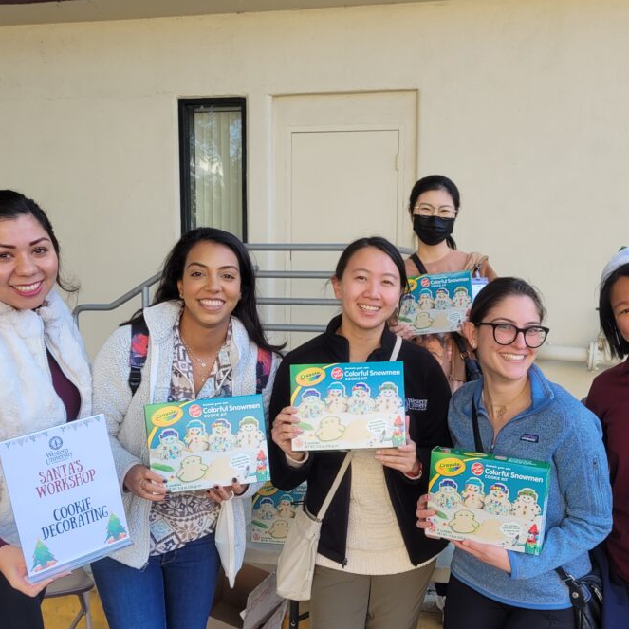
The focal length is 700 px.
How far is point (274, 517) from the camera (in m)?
2.939
